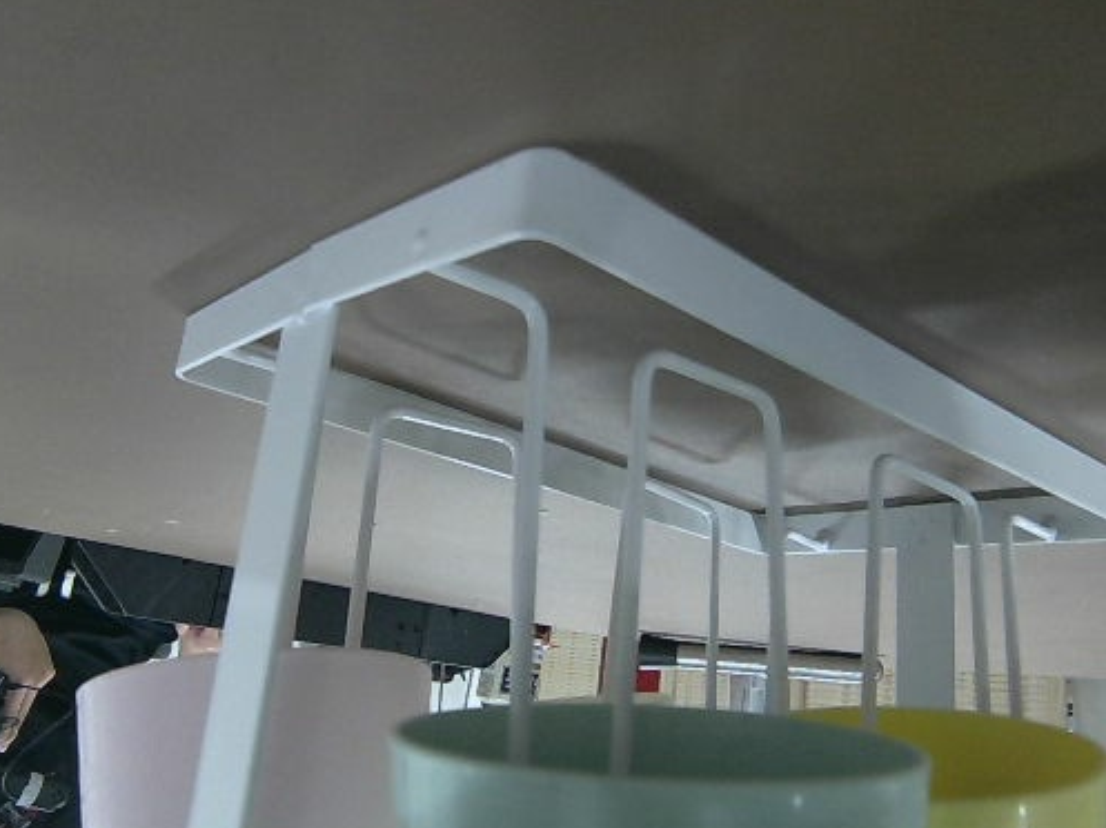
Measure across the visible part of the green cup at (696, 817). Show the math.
Actual size ≈ 6.8 cm
Edges: (399, 817), (924, 817)
Apparent size = 924 - 399 = 525 px
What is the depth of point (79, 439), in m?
0.401
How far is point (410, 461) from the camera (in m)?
0.370
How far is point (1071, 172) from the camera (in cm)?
14.1
